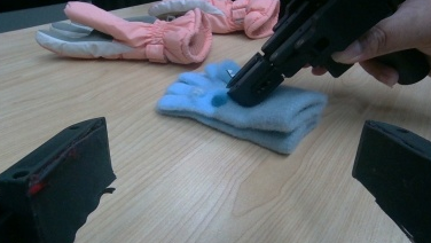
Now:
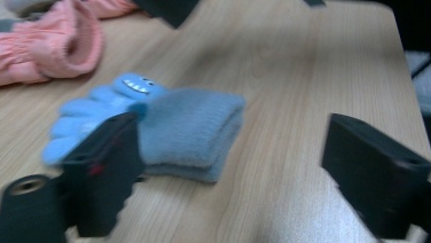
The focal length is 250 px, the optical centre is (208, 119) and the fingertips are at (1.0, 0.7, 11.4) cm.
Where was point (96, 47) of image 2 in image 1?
[206, 48]
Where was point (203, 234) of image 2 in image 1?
[270, 186]
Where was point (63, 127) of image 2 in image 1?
[178, 88]
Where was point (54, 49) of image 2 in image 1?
[183, 38]
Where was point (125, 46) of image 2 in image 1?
[226, 54]
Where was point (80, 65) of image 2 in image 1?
[194, 56]
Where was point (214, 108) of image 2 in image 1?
[300, 94]
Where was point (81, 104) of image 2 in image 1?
[195, 77]
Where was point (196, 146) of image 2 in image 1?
[281, 112]
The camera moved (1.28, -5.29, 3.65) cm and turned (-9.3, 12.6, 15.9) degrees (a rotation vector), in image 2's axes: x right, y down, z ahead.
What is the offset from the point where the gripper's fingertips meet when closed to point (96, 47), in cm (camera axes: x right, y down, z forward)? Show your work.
In image 1: (206, 48)
Lens distortion: small
Corrected for the turn = (206, 48) rotated by (9.3, -12.6, -15.9) degrees = (121, 10)
Shift in y = 10 - 47 = -37 px
Pixels from centre = 10 - 119 = -109 px
Depth = (focal length * move down - pixels from centre * move ahead) / shift = (250 * (-5.29) - (-109) * 3.65) / (-37) = (-1322.5 - (-397.85)) / (-37) = -924.65 / (-37) = 25.0 cm
Right of the camera = (x - centre x) * depth / focal length = (96 - 208) * 25.0 / 250 = -11.2 cm
Down from the camera = (y - centre y) * depth / focal length = (47 - 119) * 25.0 / 250 = -7.2 cm
From the fingertips = (right, down, depth) - fingertips = (-11.2, -7.2, 25.0) - (1.0, 0.7, 11.4) = (-12.2, -7.9, 13.6) cm
Between the fingers? no
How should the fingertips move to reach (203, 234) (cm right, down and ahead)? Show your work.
In image 1: (270, 186)
Lens distortion: small
Corrected for the turn = (270, 186) rotated by (9.3, -12.6, -15.9) degrees = (223, 132)
Shift in y = 132 - 234 = -102 px
Pixels from centre = 132 - 119 = 13 px
Depth = (focal length * move down - pixels from centre * move ahead) / shift = (250 * (-5.29) - 13 * 3.65) / (-102) = (-1322.5 - 47.45) / (-102) = -1369.95 / (-102) = 13.4 cm
Right of the camera = (x - centre x) * depth / focal length = (203 - 208) * 13.4 / 250 = -0.3 cm
Down from the camera = (y - centre y) * depth / focal length = (234 - 119) * 13.4 / 250 = 6.2 cm
From the fingertips = (right, down, depth) - fingertips = (-0.3, 6.2, 13.4) - (1.0, 0.7, 11.4) = (-1.3, 5.5, 2.0) cm
Between the fingers? no
